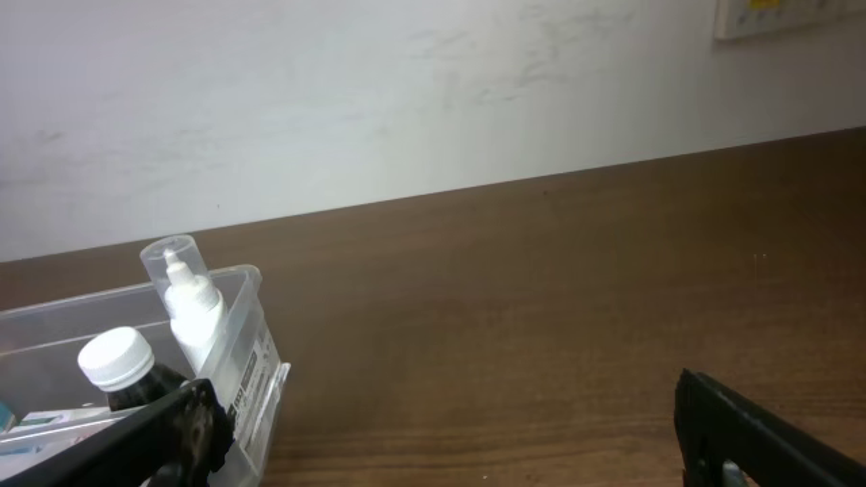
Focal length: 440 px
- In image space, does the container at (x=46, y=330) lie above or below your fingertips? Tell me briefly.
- In the 2D image, the container at (x=46, y=330) is above the fingertips.
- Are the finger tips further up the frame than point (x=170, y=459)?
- Yes.
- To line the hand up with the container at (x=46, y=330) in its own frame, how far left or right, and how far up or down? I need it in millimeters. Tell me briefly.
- Shift 290 mm to the left and 126 mm down.
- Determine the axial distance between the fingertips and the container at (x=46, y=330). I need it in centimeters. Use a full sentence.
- In the pointing direction, the distance still to close between the jaws and the container at (x=46, y=330) is 19.7 cm.
